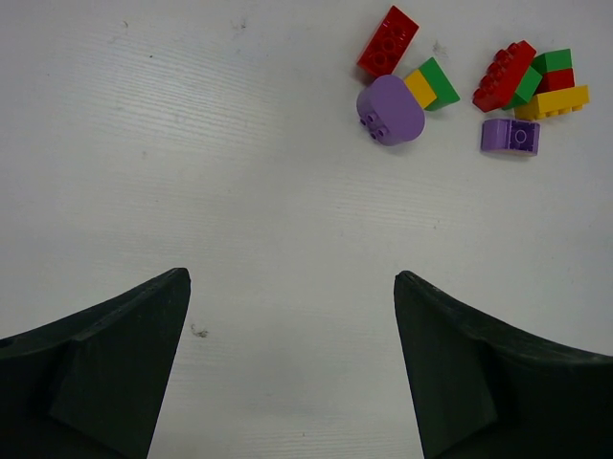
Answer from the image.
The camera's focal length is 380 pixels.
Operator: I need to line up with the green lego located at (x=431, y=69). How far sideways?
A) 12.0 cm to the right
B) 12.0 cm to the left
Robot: A
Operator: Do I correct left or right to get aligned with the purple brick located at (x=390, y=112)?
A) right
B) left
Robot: A
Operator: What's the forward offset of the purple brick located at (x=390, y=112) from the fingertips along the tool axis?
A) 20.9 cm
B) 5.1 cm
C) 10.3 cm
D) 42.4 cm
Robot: A
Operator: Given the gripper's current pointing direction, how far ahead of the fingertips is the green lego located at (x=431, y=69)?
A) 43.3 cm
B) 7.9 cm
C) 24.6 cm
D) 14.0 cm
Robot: C
